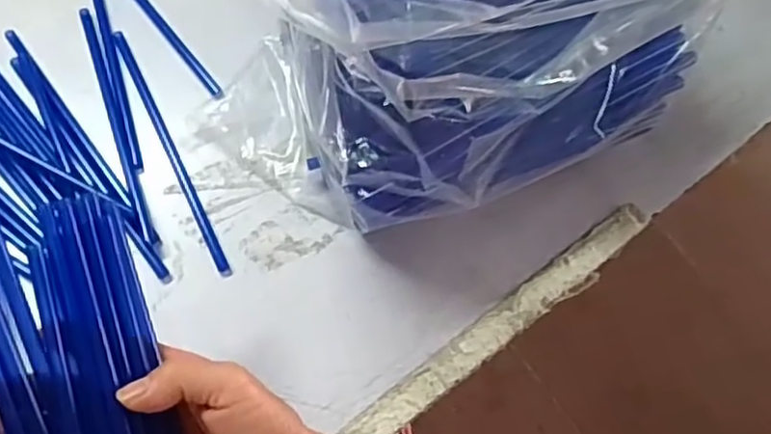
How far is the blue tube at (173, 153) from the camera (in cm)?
50.9
